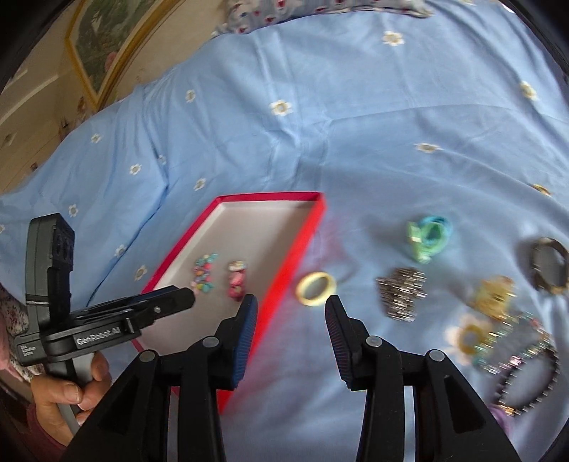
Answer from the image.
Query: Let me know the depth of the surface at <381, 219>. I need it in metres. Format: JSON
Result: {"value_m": 0.242}
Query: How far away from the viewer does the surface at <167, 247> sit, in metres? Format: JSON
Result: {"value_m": 0.441}
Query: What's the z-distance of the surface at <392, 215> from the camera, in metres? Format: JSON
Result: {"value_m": 0.237}
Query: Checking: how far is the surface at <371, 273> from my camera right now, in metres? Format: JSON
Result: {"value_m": 0.199}
